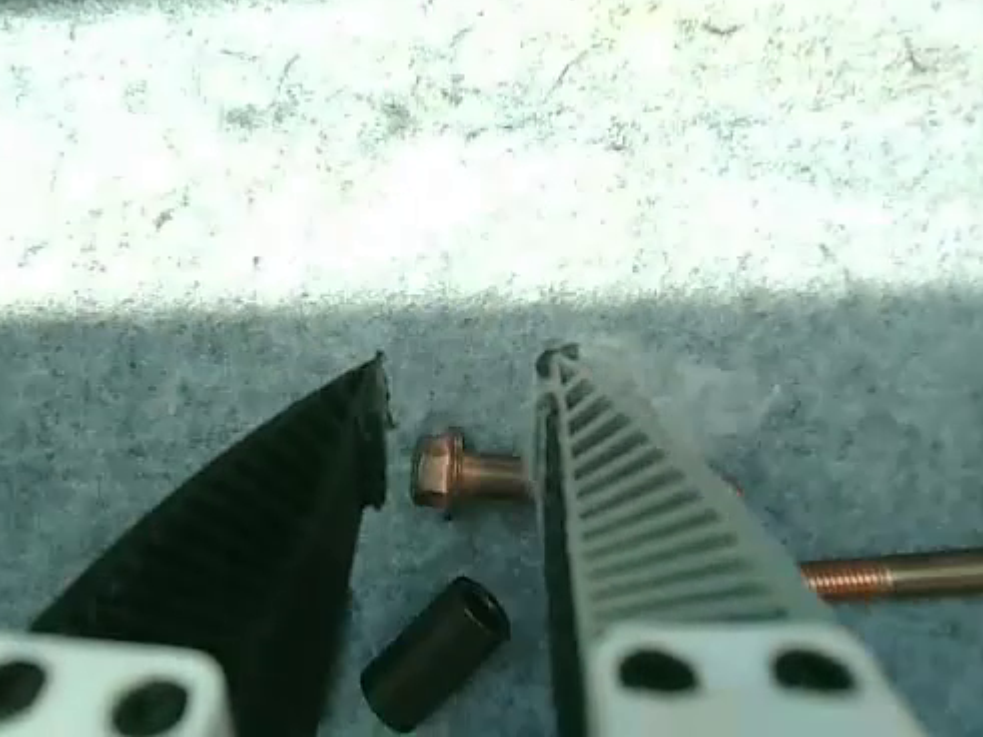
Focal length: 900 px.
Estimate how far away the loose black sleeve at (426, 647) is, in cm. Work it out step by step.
Physical size ≈ 1.7 cm
Opposite edges: (406, 627), (463, 683)
Size in pixels = sqrt((463 - 406)^2 + (683 - 627)^2) = 80 px
Depth = focal length * physical size / size in pixels = 900 * 1.7 / 80 = 19.1 cm
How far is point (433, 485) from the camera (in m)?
0.20
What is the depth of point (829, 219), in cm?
20.0
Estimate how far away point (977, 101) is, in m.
0.20
